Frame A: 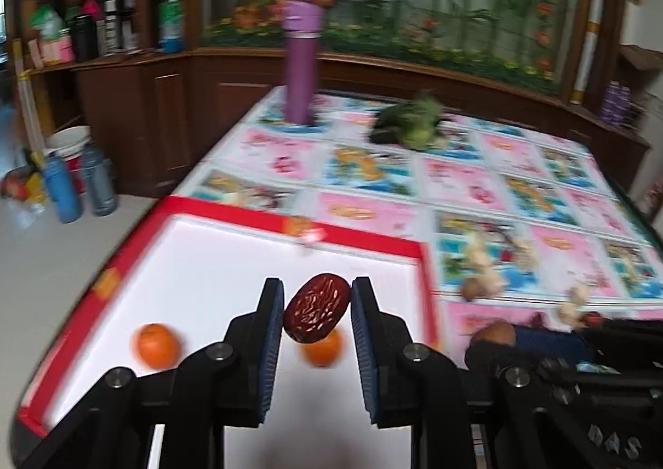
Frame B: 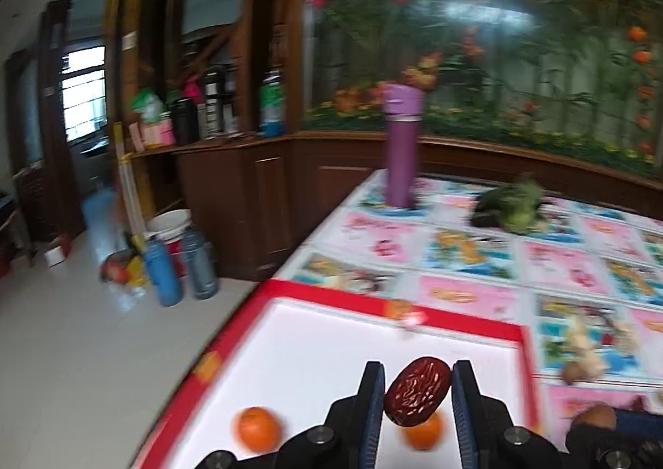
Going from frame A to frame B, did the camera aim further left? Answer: yes
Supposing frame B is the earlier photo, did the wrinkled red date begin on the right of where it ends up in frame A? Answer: yes
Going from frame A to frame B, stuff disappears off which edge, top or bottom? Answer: bottom
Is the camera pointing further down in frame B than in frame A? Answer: no
